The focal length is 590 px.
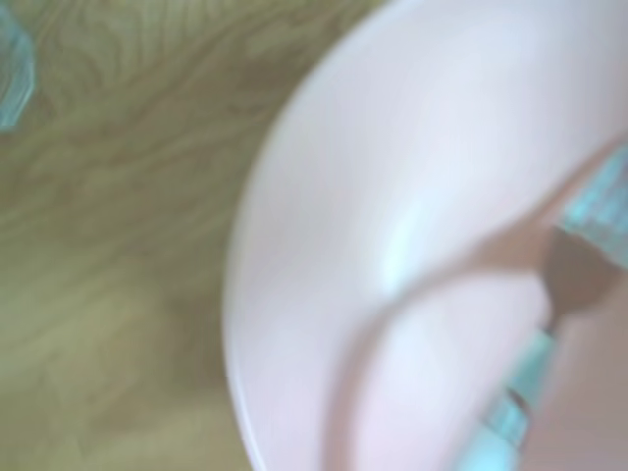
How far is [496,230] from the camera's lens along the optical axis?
0.23 m

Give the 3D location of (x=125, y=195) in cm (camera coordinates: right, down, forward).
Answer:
(-9.3, -2.0, 27.8)

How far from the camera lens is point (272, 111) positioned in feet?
0.84

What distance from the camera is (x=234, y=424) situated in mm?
267

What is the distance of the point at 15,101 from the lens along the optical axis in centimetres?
28.7

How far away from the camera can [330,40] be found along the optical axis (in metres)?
0.25

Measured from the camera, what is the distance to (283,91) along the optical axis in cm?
25.4

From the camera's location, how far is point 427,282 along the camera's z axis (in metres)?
0.24

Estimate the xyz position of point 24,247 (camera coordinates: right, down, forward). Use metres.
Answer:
(-0.148, 0.004, 0.295)

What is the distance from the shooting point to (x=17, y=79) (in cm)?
28.6

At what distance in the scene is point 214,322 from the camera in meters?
0.27

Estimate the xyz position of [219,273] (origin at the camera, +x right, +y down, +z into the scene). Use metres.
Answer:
(-0.047, 0.016, 0.268)
